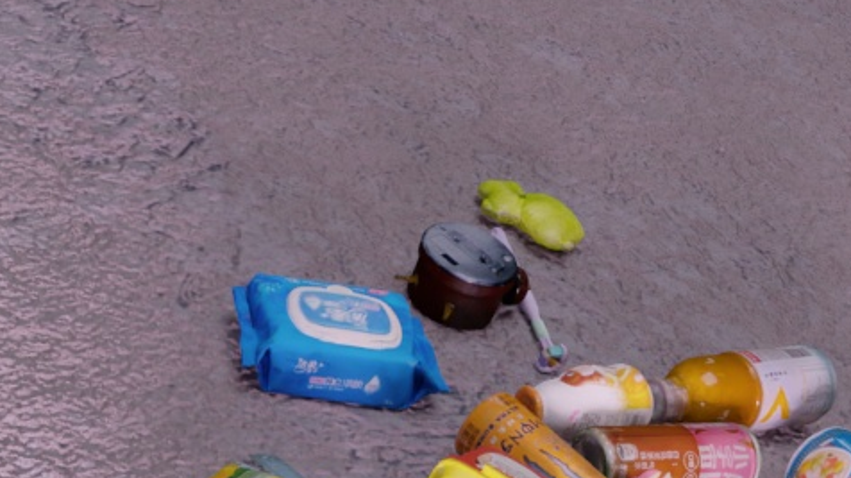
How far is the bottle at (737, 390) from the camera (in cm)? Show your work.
Edge pixels: (661, 404), (836, 388)
True span parallel to the image plane ≈ 14.3 cm
Span in pixels = sqrt((836 - 661)^2 + (404 - 388)^2) = 176 px
Focal length ≈ 1640 px
Distance from the camera = focal length * true span / span in pixels = 1640 * 14.3 / 176 = 133.2 cm
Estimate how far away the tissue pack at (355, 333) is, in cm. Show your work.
Edge pixels: (238, 329), (436, 357)
True span parallel to the image plane ≈ 14.6 cm
Span in pixels = sqrt((436 - 238)^2 + (357 - 329)^2) = 200 px
Distance from the camera = focal length * true span / span in pixels = 1640 * 14.6 / 200 = 119.7 cm
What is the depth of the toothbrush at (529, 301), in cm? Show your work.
Edge pixels: (503, 228), (551, 372)
True span parallel to the image plane ≈ 12.8 cm
Span in pixels = sqrt((551 - 503)^2 + (372 - 228)^2) = 152 px
Distance from the camera = focal length * true span / span in pixels = 1640 * 12.8 / 152 = 138.1 cm
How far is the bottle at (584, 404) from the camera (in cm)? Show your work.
Edge pixels: (519, 401), (650, 381)
True span parallel to the image plane ≈ 10.0 cm
Span in pixels = sqrt((650 - 519)^2 + (401 - 381)^2) = 133 px
Distance from the camera = focal length * true span / span in pixels = 1640 * 10.0 / 133 = 123.3 cm
